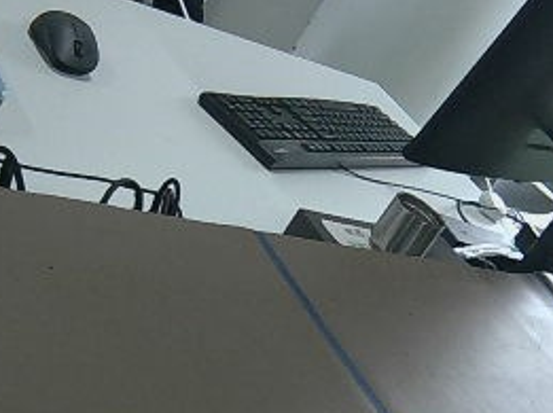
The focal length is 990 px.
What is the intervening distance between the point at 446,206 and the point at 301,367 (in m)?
0.79

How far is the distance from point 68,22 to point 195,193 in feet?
0.85

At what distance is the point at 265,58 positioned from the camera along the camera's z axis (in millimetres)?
1527

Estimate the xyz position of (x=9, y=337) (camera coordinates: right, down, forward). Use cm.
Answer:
(-14.2, 7.0, 51.5)

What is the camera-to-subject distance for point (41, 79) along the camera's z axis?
1.04 meters

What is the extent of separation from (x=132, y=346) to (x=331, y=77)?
3.660ft

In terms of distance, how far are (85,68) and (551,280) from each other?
55.9 cm

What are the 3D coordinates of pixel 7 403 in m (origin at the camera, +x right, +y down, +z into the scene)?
(-0.132, 0.097, 0.474)

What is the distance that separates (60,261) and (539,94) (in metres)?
0.66

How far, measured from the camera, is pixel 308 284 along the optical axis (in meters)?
0.76

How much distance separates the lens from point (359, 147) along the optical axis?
53.43 inches

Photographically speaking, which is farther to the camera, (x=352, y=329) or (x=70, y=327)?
(x=352, y=329)

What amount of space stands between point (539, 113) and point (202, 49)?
0.50 meters

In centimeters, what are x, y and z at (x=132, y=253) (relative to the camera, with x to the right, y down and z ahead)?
(-9.6, 3.1, 65.7)

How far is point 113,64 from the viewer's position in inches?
46.38

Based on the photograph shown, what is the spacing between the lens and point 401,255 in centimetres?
97.9

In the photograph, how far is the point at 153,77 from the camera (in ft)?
4.01

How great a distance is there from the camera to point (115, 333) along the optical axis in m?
0.57

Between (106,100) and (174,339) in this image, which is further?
(106,100)

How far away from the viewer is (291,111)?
52.27 inches

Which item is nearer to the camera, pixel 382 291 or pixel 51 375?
pixel 51 375

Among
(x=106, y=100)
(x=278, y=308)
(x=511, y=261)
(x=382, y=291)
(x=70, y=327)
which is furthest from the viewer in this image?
(x=511, y=261)

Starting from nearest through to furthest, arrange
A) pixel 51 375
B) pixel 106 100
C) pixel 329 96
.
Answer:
pixel 51 375, pixel 106 100, pixel 329 96
